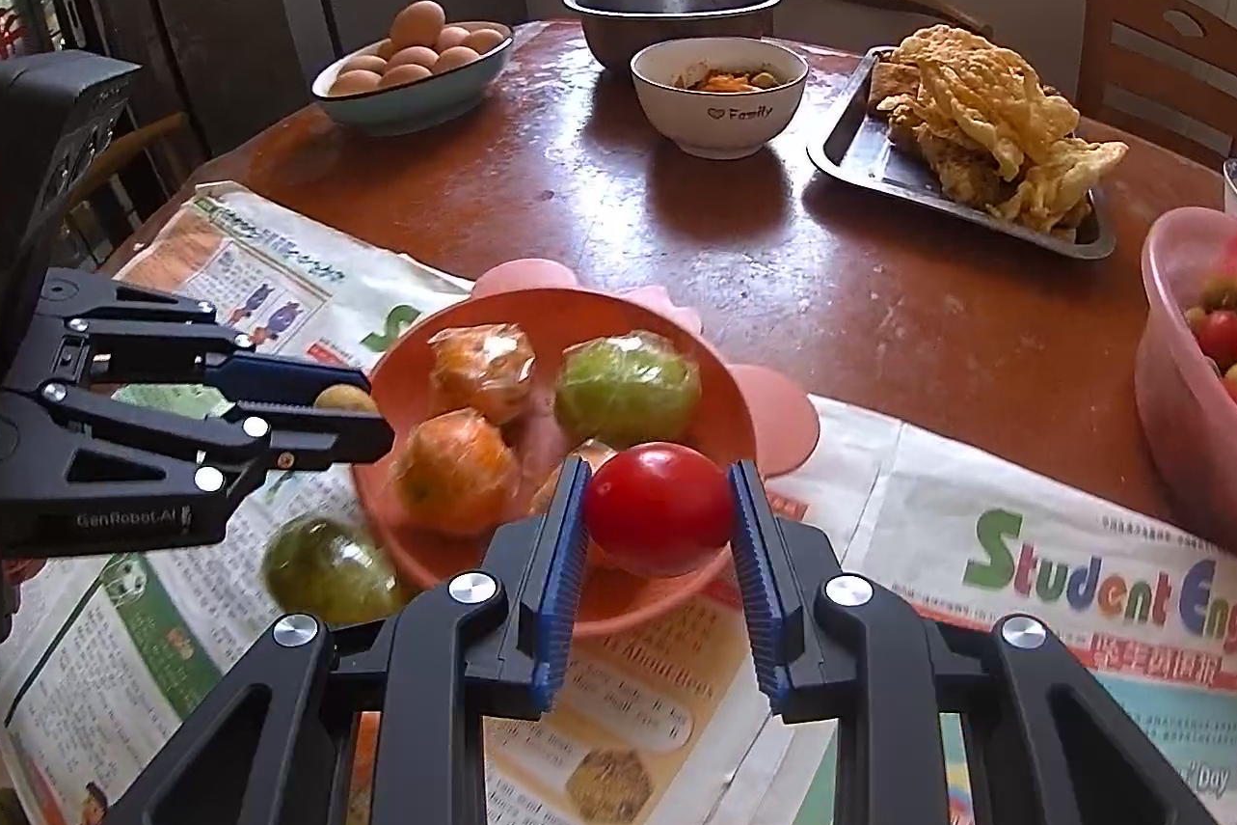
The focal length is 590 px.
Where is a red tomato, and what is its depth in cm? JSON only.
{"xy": [659, 508], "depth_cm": 10.4}
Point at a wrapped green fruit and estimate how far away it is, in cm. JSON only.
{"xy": [329, 568], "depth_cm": 14.8}
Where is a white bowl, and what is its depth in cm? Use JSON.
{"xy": [724, 122], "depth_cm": 32.9}
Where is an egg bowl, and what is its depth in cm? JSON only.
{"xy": [453, 88], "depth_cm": 41.3}
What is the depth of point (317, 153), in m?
0.433
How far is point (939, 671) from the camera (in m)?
0.064
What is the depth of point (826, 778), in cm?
13.2
